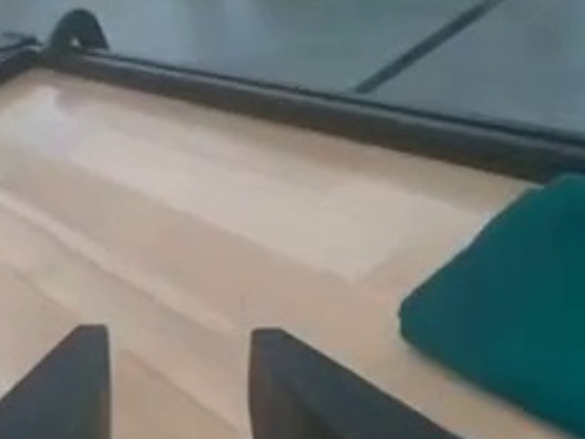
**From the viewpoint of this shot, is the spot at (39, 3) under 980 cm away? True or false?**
True.

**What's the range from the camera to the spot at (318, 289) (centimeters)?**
39.7 cm or so.

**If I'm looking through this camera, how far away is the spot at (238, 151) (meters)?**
The camera is 0.529 m from the spot at (238, 151).

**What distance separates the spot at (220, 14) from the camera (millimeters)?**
3769 mm, roughly.

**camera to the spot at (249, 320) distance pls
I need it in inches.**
Roughly 15.2 in from the viewpoint.

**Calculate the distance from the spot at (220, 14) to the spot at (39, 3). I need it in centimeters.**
About 154.3 cm.

